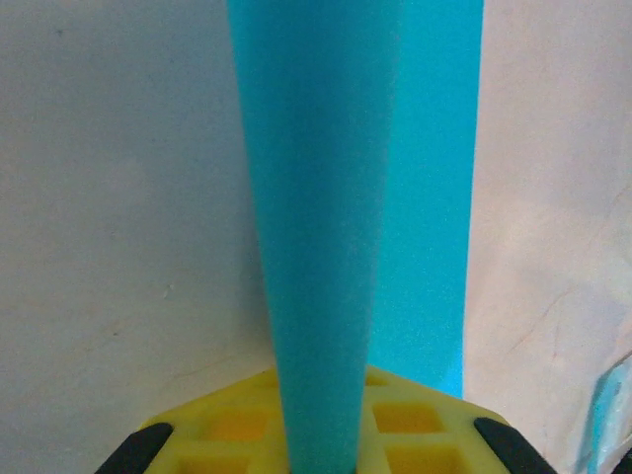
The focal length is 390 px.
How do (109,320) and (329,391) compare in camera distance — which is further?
(109,320)

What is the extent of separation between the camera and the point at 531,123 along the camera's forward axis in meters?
0.12

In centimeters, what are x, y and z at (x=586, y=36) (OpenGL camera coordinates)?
(8.3, 6.1, -11.8)

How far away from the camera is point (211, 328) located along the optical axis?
77mm

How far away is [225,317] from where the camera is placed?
0.08 m

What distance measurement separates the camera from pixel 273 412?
68mm

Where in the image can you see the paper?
(316,198)

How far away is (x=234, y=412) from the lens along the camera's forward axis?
0.232 ft

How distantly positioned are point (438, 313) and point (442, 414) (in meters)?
0.05

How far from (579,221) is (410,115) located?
108 mm

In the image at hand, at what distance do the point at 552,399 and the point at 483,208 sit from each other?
14.2 cm

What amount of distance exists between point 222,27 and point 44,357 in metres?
0.06

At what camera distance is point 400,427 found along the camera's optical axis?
0.233 ft

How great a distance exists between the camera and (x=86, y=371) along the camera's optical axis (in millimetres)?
66

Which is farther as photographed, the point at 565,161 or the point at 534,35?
the point at 565,161

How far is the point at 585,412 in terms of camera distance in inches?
9.18

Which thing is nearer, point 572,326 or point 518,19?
point 518,19

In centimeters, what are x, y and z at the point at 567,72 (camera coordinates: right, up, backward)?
(7.7, 5.1, -11.8)
